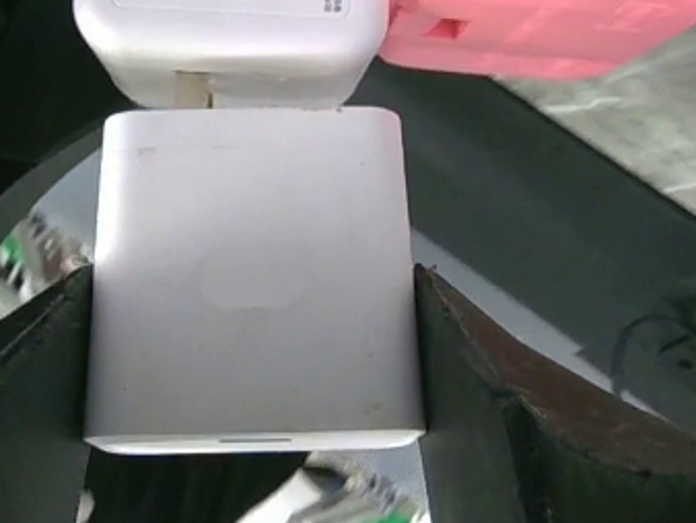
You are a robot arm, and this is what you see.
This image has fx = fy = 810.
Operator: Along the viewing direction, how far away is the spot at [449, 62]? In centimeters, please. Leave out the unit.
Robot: 17.5
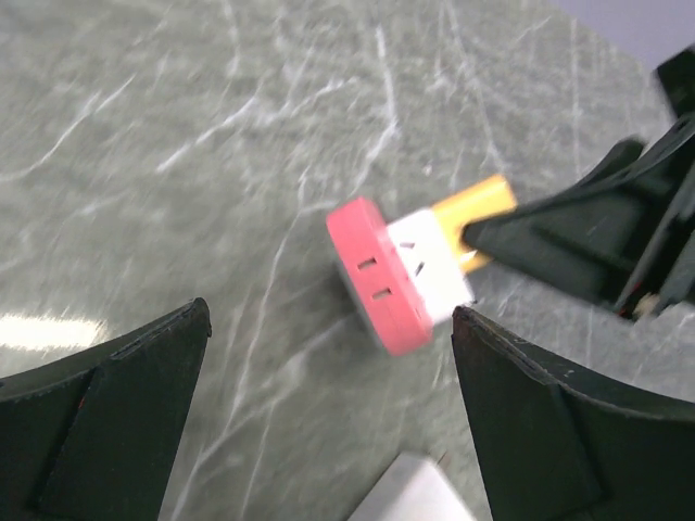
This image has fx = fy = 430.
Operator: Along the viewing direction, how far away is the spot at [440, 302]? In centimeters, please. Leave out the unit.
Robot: 22.1
